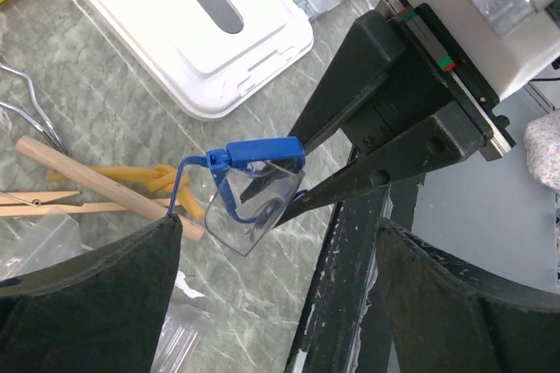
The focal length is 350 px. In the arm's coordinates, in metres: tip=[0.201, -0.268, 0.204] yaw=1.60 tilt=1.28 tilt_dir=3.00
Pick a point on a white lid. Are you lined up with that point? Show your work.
White lid: at (211, 66)
Going straight down, the gripper lands at: (266, 227)
Error right in the picture ≈ 0.005 m (as if seen from straight overhead; perspective puts the point's pixel left of the landing spot)
Error up in the picture ≈ 0.196 m
Picture right, in the arm's axes = (cos(yaw), sin(yaw)) = (cos(1.60), sin(1.60)) = (-0.029, 1.000)
Picture up, in the arm's axes = (-sin(yaw), cos(yaw)) = (-1.000, -0.029)
Move = error right · picture right + error up · picture up = 0.005 · (-0.029, 1.000) + 0.196 · (-1.000, -0.029) = (-0.196, -0.001) m
New position = tip + move = (0.201, -0.268) + (-0.196, -0.001) = (0.005, -0.269) m
Distance to move = √((-0.196)² + (-0.001)²) = 0.196 m
Lined up (within 0.02 m)? 0.196 ≥ 0.02, so no
